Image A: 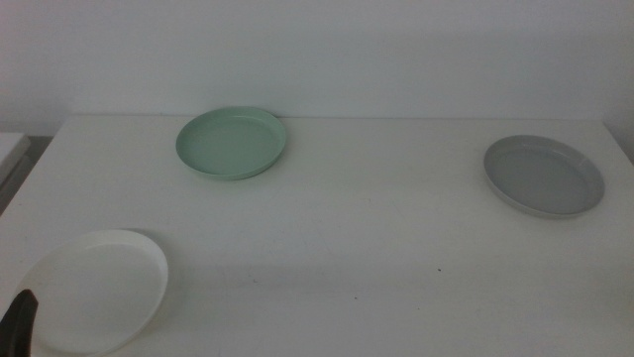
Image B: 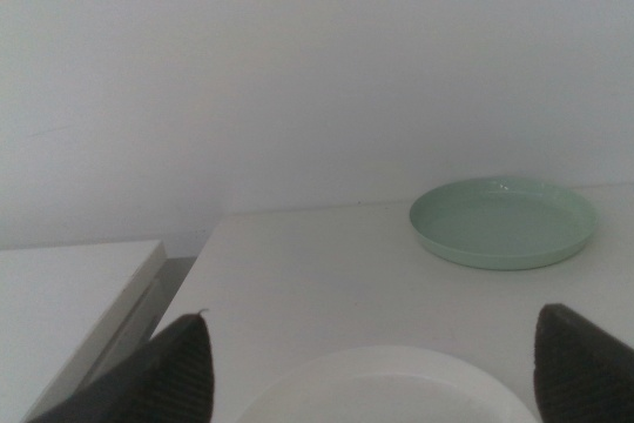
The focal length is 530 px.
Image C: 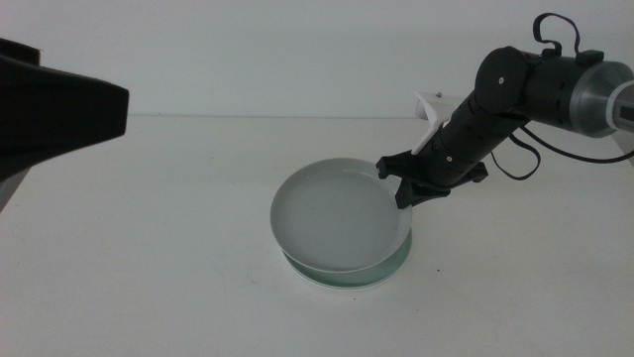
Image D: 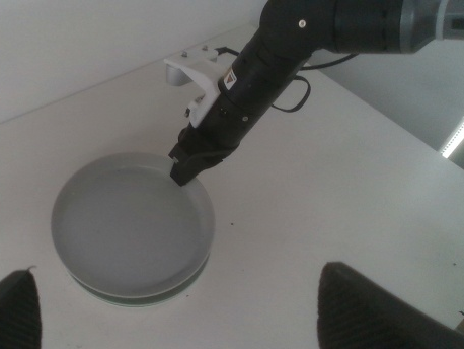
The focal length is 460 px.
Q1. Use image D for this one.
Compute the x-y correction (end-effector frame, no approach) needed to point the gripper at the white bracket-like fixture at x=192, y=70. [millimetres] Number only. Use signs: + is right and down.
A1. 27, -4

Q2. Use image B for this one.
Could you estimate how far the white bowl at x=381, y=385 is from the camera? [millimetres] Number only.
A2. 369

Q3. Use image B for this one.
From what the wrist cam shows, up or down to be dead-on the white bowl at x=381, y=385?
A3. down

